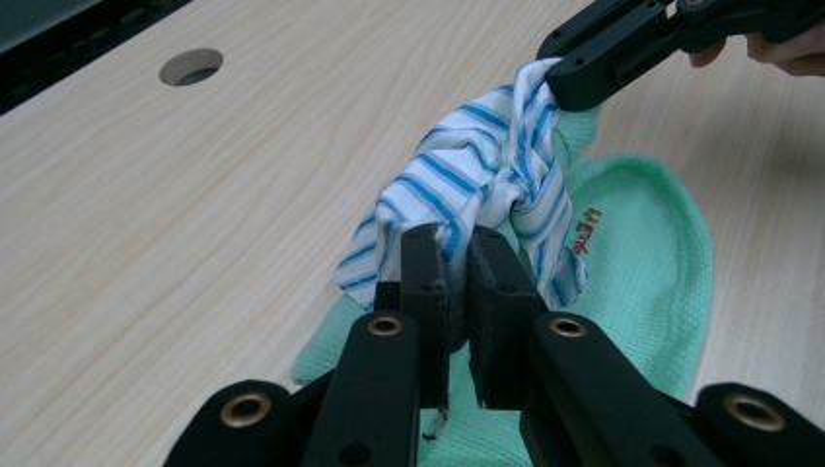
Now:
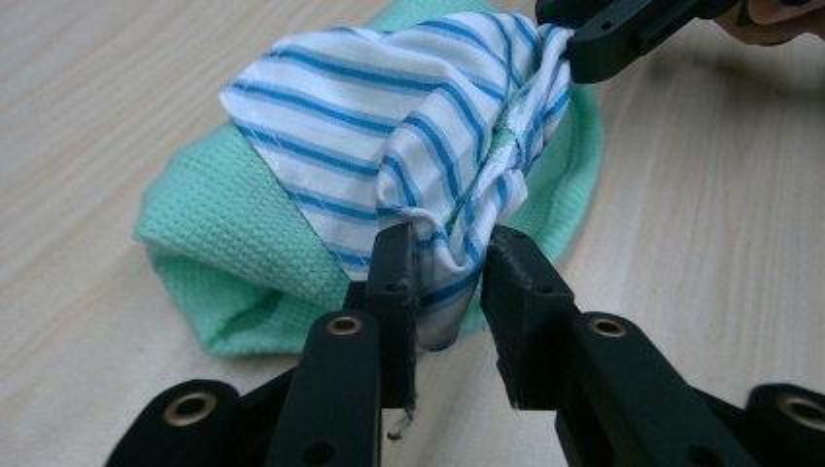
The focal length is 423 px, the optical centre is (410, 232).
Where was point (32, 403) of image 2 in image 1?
out of view
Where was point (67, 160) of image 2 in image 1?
[283, 300]
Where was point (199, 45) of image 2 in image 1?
[367, 188]
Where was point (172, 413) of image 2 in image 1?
on the gripper
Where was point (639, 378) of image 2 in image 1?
on the gripper
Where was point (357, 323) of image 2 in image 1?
on the gripper
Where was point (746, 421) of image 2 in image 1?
on the gripper
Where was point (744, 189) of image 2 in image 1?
out of view
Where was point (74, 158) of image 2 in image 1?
[288, 298]
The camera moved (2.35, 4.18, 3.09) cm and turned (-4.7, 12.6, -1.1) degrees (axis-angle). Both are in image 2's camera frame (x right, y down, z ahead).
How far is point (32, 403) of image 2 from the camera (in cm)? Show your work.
In image 1: out of view, so can't triangulate
Depth ≈ 11.7 cm
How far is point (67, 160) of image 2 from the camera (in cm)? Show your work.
In image 1: (283, 300)
Lens distortion: small
Corrected for the turn = (283, 300) rotated by (4.7, -12.6, 1.1) degrees = (173, 266)
Disparity in x = 173 − 67 = 106 px
Pixels from centre = 173 − 410 = -237 px
Depth = (focal length × move right − pixels from centre × move ahead) / disparity = (423 × 2.35 − (-237) × 3.09) / 106 = (994.05 − (-732.33)) / 106 = 1726.38 / 106 = 16.3 cm
